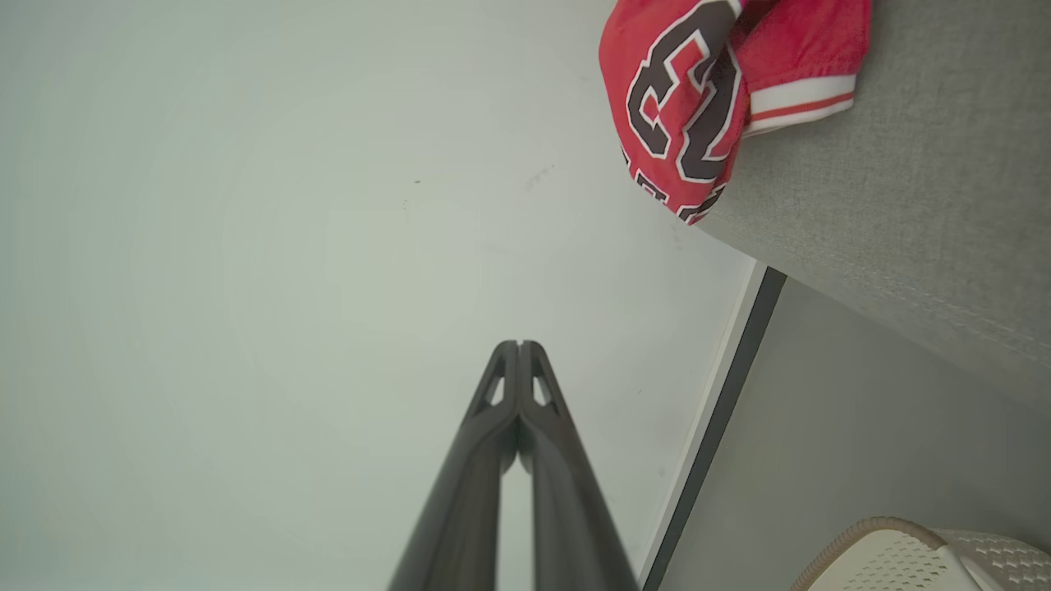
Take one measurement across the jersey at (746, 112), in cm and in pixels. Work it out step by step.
Physical span ≈ 11.0 cm
Edge pixels: (612, 112), (837, 112)
Span in the image = 837 − 612 = 225 px
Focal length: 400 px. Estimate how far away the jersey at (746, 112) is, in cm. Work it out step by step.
Distance = focal length × physical span ÷ span in the image = 400 × 11.0 ÷ 225 = 19.6 cm
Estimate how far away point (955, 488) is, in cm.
39.2
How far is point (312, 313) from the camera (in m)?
0.633
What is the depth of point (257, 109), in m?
0.505
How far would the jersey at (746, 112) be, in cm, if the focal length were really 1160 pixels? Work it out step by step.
Distance = focal length × physical span ÷ span in the image = 1160 × 11.0 ÷ 225 = 56.7 cm
